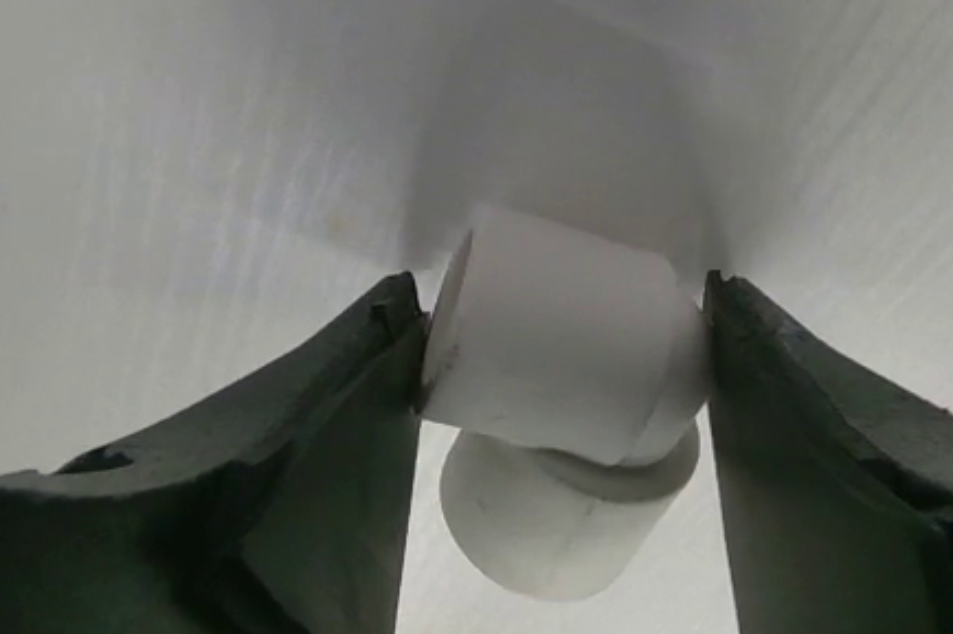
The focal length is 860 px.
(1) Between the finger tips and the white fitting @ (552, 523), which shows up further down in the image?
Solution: the white fitting @ (552, 523)
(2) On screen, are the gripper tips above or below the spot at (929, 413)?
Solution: above
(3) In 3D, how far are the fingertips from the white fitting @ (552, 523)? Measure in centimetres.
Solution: 3.7
